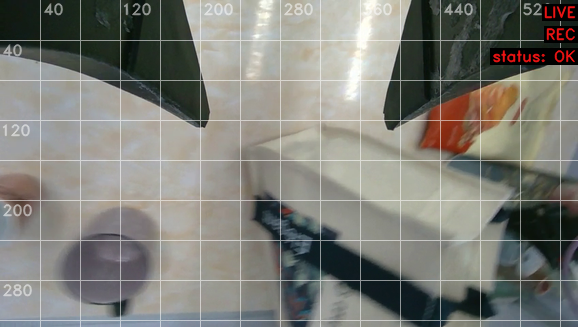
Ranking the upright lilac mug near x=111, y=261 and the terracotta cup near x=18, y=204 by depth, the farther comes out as the upright lilac mug.
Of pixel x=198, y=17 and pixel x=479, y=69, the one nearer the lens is pixel x=479, y=69.
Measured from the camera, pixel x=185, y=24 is 11.7 centimetres away.
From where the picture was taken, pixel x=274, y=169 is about 37.1 centimetres away.
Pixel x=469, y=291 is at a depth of 41.0 centimetres.
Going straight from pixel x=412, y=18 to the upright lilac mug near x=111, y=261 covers 44.7 centimetres.
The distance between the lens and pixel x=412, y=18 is 11.4 centimetres.
